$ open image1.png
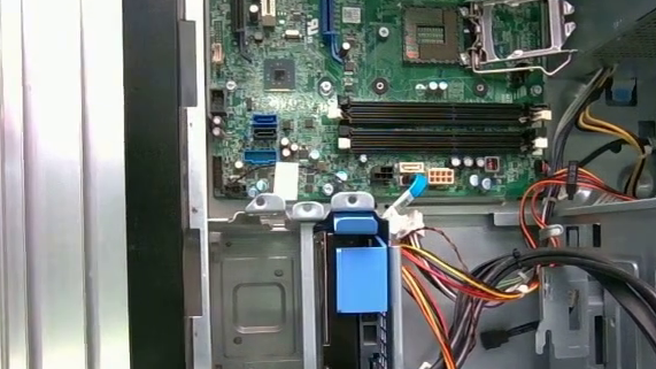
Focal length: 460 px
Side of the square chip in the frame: right.
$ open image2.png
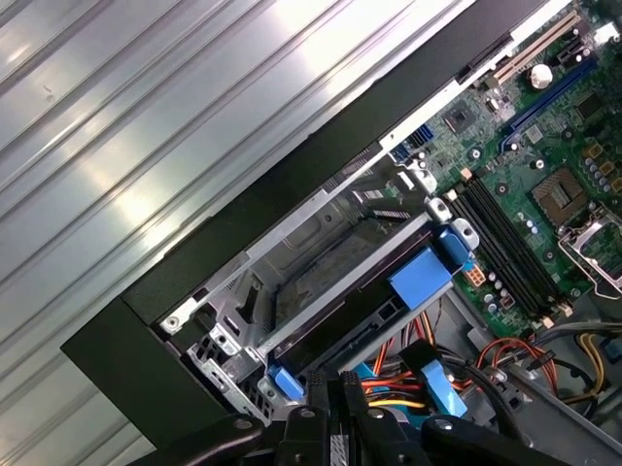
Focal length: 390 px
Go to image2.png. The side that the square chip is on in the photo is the right.
